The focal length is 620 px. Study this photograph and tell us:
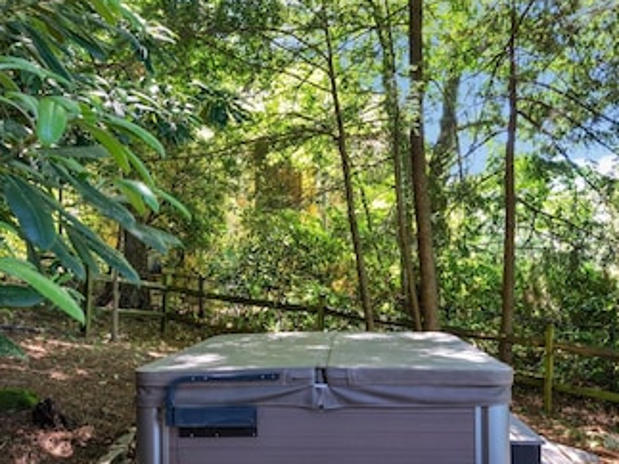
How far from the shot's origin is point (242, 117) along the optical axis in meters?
3.85

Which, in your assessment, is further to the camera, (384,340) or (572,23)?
(572,23)

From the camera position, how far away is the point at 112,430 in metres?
4.21

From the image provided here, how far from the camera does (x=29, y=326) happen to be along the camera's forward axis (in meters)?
7.64

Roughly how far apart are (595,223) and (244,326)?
476 cm

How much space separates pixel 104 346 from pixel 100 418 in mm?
2907

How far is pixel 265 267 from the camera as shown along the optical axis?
29.4ft

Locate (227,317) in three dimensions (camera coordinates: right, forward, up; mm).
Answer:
(-1193, 9048, -1257)

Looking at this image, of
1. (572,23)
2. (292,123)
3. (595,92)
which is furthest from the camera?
(292,123)

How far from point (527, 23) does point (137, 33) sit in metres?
3.70

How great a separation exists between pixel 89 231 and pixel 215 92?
2.65m

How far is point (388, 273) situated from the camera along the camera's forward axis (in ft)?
26.7

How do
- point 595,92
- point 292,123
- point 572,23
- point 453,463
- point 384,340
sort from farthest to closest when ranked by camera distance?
point 292,123 → point 595,92 → point 572,23 → point 384,340 → point 453,463

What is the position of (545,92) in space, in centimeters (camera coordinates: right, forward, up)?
(240, 643, 139)

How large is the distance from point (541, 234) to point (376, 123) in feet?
7.66

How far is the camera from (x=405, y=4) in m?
7.35

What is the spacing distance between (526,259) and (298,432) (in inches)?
216

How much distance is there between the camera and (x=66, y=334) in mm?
7592

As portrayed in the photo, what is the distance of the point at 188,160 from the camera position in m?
7.95

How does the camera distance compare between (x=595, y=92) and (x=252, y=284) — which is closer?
(x=595, y=92)

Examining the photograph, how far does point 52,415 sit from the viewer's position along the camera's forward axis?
397cm

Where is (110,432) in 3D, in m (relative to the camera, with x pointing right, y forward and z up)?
(-1.35, 4.16, -1.36)
